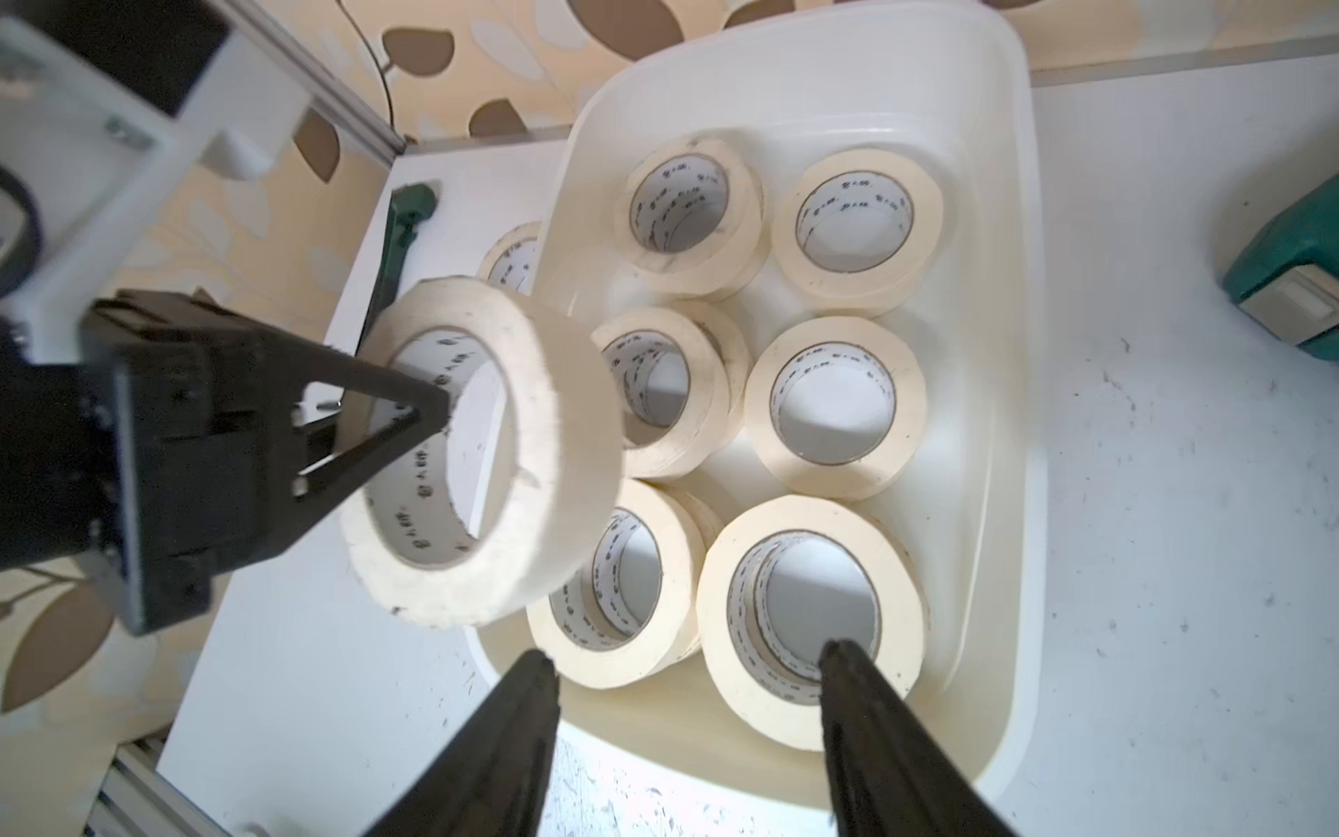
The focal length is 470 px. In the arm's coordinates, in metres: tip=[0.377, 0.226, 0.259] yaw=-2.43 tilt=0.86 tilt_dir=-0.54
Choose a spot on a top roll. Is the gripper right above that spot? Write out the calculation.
Top roll: pixel (699, 184)
Where the gripper would land: (803, 617)
Gap right in the picture ~ -0.054 m
Gap up in the picture ~ 0.308 m
Picture right, in the arm's axes = (cos(yaw), sin(yaw)) = (cos(-2.43), sin(-2.43)) = (-0.757, -0.653)
Picture up, in the arm's axes = (-sin(yaw), cos(yaw)) = (0.653, -0.757)
Move = gap right * picture right + gap up * picture up = -0.054 * (-0.757, -0.653) + 0.308 * (0.653, -0.757) = (0.242, -0.198) m
New position = tip + move = (0.377, 0.226) + (0.242, -0.198) = (0.619, 0.028) m
Length of the move = sqrt(0.242**2 + (-0.198)**2) = 0.313 m
Lined up (within 0.02 m)? 0.313 >= 0.02, so no
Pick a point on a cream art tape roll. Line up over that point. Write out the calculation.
Cream art tape roll: pixel (834, 396)
Where the gripper would land: (803, 617)
Gap right in the picture ~ 0.033 m
Gap up in the picture ~ 0.143 m
Picture right, in the arm's axes = (cos(yaw), sin(yaw)) = (cos(-2.43), sin(-2.43)) = (-0.757, -0.653)
Picture up, in the arm's axes = (-sin(yaw), cos(yaw)) = (0.653, -0.757)
Move = gap right * picture right + gap up * picture up = 0.033 * (-0.757, -0.653) + 0.143 * (0.653, -0.757) = (0.068, -0.130) m
New position = tip + move = (0.377, 0.226) + (0.068, -0.130) = (0.445, 0.096) m
Length of the move = sqrt(0.068**2 + (-0.130)**2) = 0.147 m
Lined up before moving (within 0.02 m)? 0.147 >= 0.02, so no
